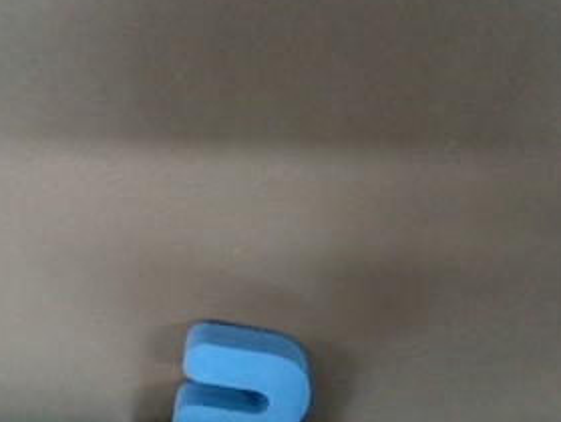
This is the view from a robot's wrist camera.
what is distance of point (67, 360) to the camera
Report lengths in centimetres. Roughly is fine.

About 15 centimetres.

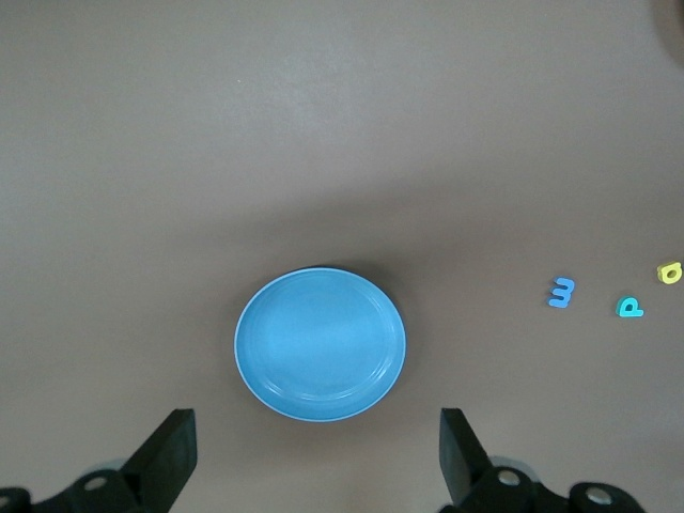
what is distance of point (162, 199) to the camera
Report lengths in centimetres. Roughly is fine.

About 45 centimetres.

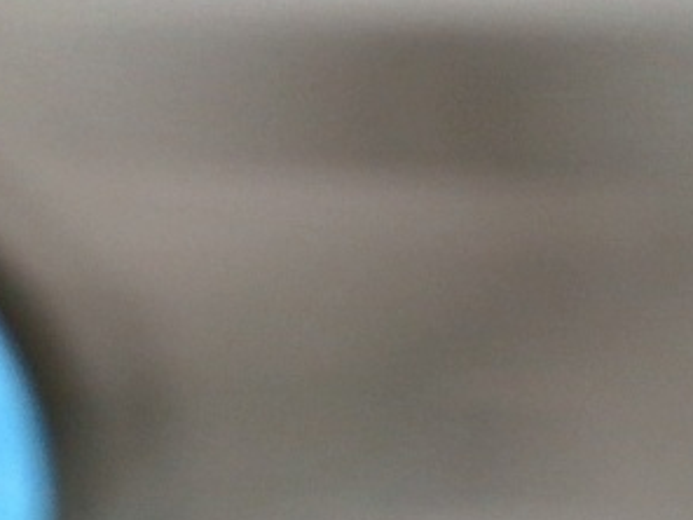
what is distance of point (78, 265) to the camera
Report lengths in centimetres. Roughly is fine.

About 24 centimetres.

